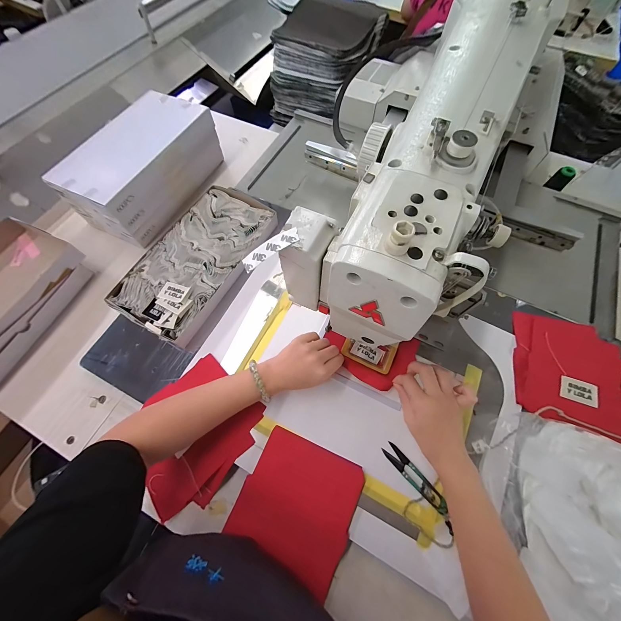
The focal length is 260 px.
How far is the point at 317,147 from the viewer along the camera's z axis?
56.3cm

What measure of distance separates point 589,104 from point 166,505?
1.743 meters

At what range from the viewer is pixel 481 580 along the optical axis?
0.928 ft

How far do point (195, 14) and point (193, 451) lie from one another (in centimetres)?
156.9

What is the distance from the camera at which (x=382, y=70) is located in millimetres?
697

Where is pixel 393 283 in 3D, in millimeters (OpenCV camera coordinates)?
(67, -22, 212)

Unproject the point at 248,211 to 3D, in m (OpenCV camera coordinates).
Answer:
(-0.125, -0.199, 0.528)

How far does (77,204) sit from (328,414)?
2.035ft

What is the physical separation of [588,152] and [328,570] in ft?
5.340

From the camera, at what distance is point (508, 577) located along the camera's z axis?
0.894ft

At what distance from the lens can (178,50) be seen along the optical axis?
1.051m

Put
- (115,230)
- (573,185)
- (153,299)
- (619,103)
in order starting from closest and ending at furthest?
(153,299)
(115,230)
(573,185)
(619,103)

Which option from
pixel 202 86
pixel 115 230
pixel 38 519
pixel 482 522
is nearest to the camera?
pixel 38 519

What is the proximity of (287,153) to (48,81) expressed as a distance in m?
0.970

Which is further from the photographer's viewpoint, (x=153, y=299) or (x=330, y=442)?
(x=153, y=299)

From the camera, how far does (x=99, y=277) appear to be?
0.525m

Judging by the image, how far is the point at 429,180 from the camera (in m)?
0.248

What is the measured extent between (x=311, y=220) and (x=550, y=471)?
45.1 centimetres

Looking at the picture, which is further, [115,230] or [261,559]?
[115,230]

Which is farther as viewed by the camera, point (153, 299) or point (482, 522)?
point (153, 299)

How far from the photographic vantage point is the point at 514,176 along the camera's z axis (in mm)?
539

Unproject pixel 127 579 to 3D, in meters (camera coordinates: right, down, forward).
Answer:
(-0.148, 0.217, 0.213)

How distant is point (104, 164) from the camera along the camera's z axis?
0.479m
